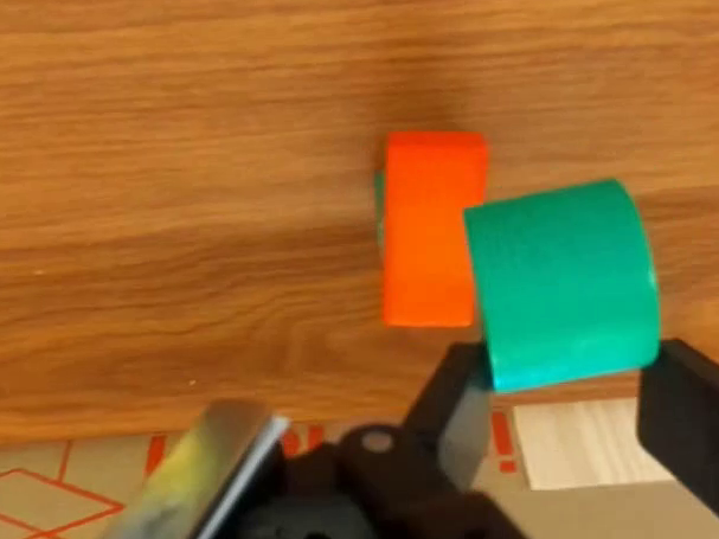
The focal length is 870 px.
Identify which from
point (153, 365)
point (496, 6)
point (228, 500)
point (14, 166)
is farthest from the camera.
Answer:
point (153, 365)

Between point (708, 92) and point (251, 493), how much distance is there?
0.243 meters

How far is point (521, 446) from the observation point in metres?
0.363

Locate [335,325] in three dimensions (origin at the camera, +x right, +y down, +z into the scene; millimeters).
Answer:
(-9, 22, 344)

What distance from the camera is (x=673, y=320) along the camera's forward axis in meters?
0.339

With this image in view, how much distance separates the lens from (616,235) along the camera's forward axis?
147 mm

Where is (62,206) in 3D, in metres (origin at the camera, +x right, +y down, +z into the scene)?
(-0.106, -0.022, 0.322)

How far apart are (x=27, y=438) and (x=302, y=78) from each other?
19.7cm

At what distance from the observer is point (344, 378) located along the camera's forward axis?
356mm

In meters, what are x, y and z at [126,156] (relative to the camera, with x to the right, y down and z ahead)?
(-0.081, -0.039, 0.312)

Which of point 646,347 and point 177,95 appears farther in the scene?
point 177,95

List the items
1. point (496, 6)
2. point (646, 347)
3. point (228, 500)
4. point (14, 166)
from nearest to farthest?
point (228, 500) → point (646, 347) → point (496, 6) → point (14, 166)

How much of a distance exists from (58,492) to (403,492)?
295 mm

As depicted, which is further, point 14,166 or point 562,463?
point 562,463

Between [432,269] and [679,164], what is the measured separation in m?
0.113

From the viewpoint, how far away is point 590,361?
0.151 meters

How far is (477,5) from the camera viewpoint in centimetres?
28.4

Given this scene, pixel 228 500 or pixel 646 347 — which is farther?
pixel 646 347

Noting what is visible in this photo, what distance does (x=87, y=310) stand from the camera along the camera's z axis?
34.3 cm

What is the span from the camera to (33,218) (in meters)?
0.324

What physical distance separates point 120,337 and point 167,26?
4.91 inches

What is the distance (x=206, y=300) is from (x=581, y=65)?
163 millimetres

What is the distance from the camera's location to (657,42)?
0.288m
